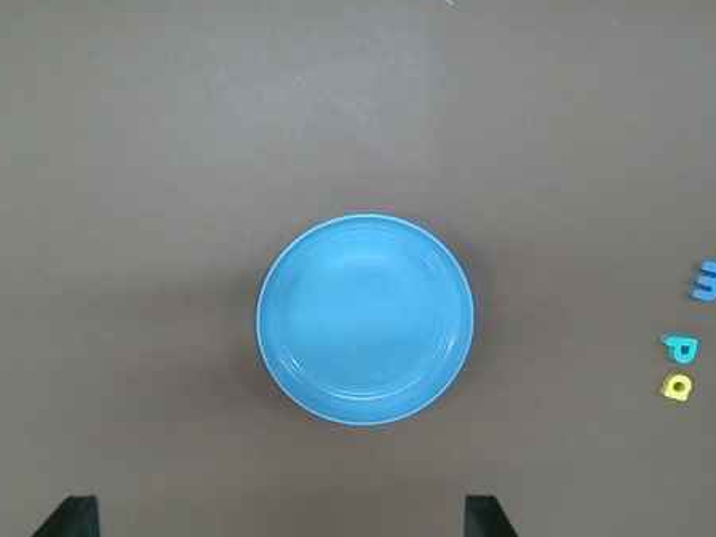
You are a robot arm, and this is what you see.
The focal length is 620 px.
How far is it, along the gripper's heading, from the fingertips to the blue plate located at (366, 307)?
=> ~0.415 m
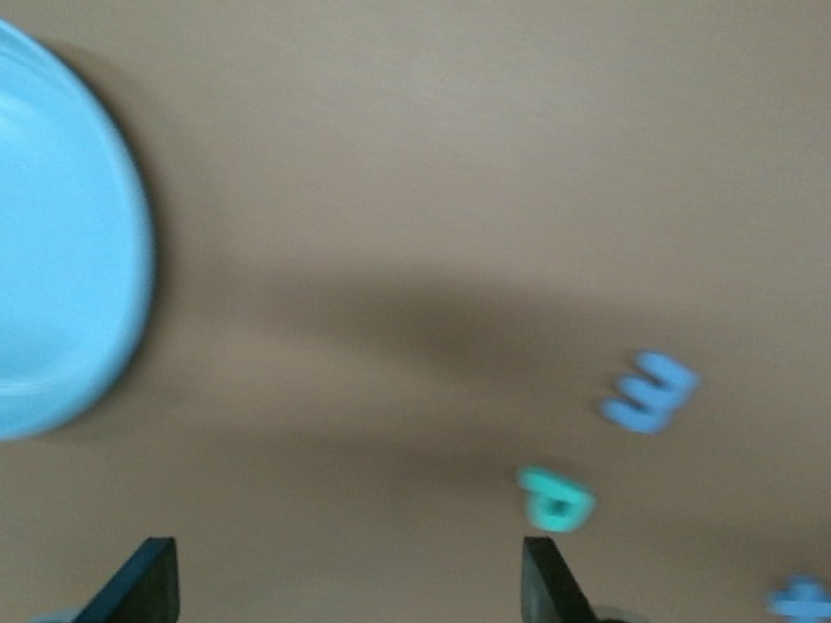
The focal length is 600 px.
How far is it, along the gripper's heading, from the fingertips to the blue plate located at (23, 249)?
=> ~0.124 m
